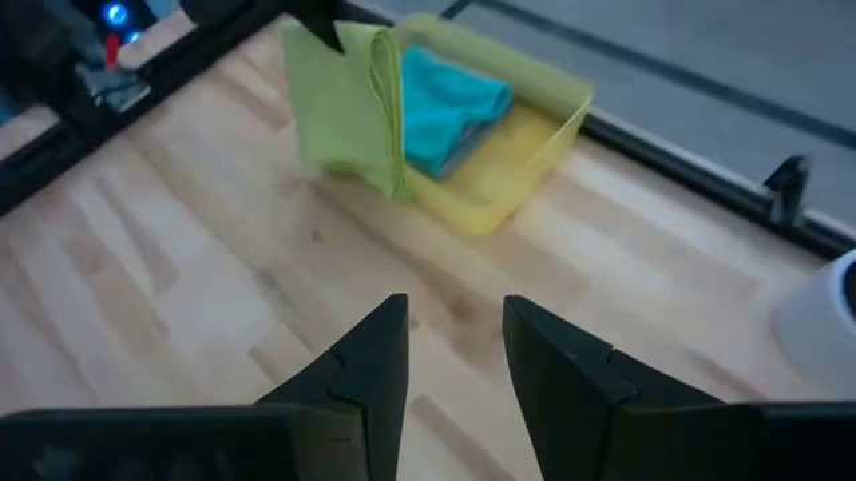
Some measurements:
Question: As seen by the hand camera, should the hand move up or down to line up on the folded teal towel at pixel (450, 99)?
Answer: up

